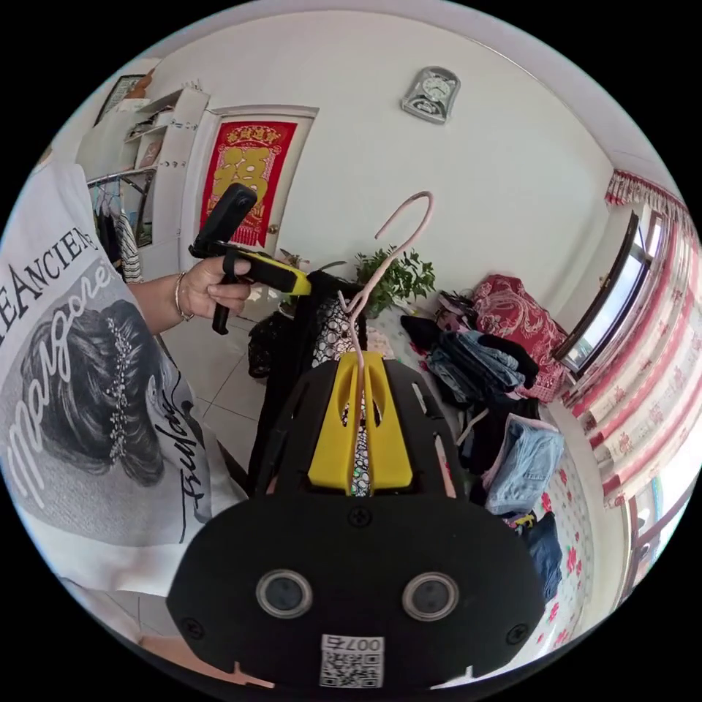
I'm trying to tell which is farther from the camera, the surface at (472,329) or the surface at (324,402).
The surface at (472,329).
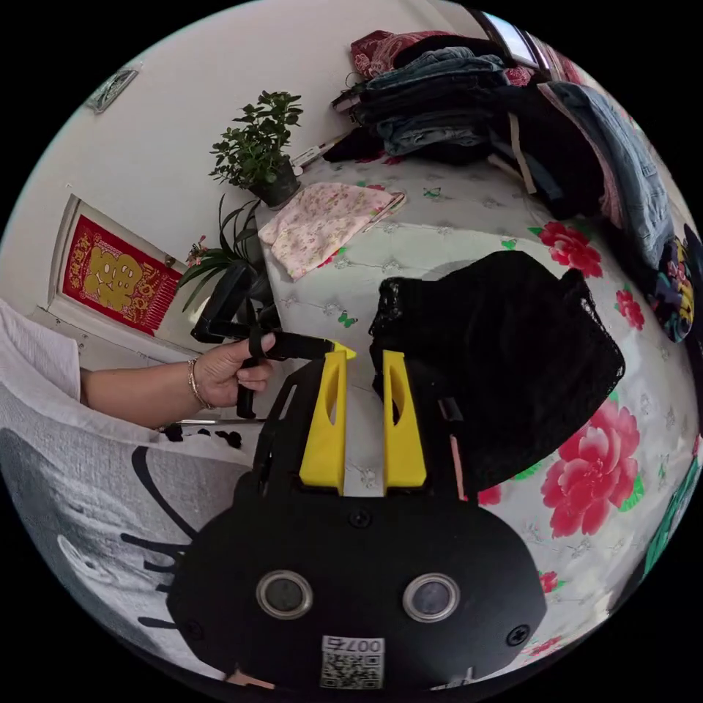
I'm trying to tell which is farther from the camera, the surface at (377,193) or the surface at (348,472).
The surface at (377,193).
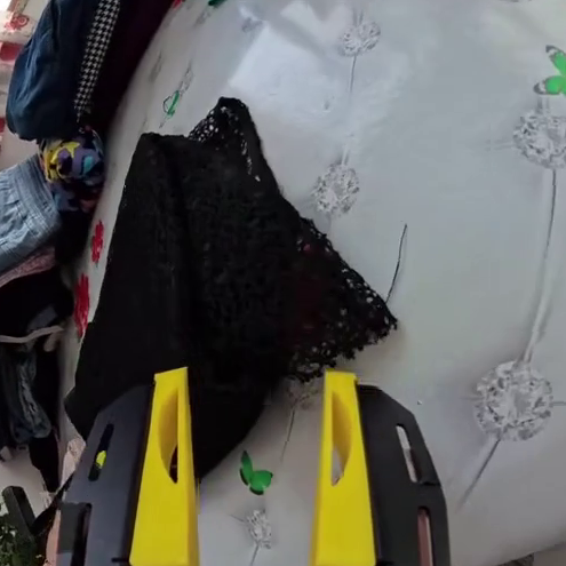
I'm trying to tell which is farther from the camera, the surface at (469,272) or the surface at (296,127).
The surface at (296,127).
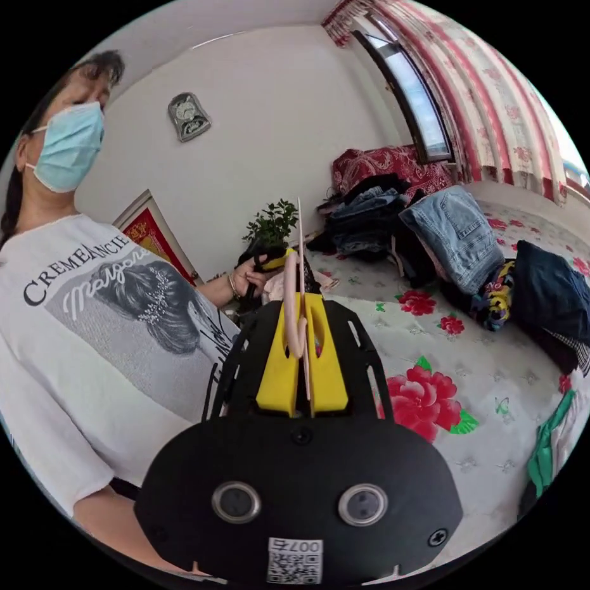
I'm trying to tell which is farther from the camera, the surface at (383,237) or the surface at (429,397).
The surface at (383,237).
